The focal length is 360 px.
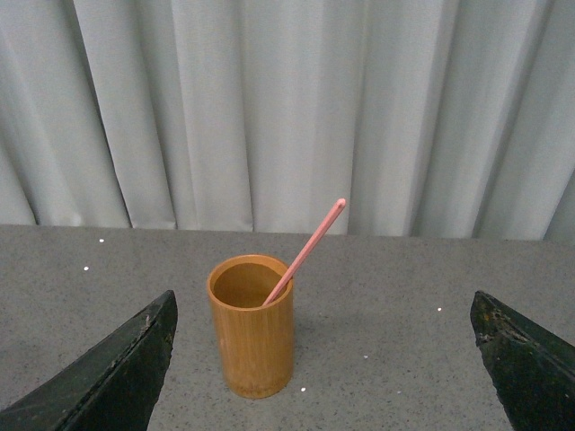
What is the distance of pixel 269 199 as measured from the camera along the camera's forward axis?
24.54 inches

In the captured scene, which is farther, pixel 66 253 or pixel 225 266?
pixel 66 253

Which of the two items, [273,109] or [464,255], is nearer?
[273,109]

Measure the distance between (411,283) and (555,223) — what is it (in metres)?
0.33

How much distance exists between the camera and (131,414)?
77 millimetres

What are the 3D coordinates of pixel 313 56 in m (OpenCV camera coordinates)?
(0.035, -0.227, 0.494)

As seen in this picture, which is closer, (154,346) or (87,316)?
(154,346)

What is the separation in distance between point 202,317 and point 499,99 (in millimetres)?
531

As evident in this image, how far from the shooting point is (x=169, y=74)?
1.737 ft

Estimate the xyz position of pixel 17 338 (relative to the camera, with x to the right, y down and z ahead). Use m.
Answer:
(-0.333, 0.147, 0.436)

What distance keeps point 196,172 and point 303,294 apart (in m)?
0.26

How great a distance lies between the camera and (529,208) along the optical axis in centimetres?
61.8

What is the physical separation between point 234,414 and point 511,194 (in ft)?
1.90

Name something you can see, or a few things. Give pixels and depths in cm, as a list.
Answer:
- chopstick [307,249]: 31.9 cm
- holder [252,325]: 31.6 cm

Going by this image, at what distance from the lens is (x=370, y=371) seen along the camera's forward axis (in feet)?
1.31

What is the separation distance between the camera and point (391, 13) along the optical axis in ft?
1.59

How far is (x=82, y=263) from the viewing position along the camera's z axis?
0.56 m

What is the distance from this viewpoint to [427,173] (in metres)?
0.63
